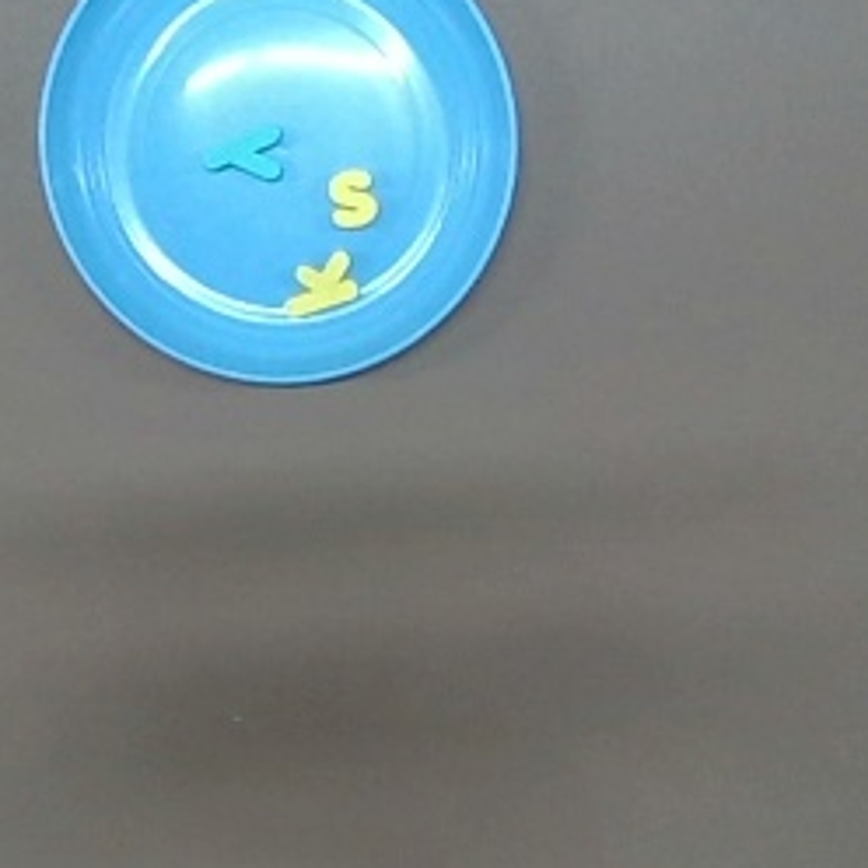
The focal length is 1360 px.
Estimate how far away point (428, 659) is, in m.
0.631
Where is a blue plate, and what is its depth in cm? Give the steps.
Position in the image: (166, 236)
Endpoints: (40, 141), (516, 141)
Size in pixels = 516 - 40 = 476 px
Real size ~ 19.9 cm
Distance from the camera = focal length * real size / size in pixels = 1360 * 19.9 / 476 = 56.9 cm
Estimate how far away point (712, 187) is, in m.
0.590
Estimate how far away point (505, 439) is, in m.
0.611
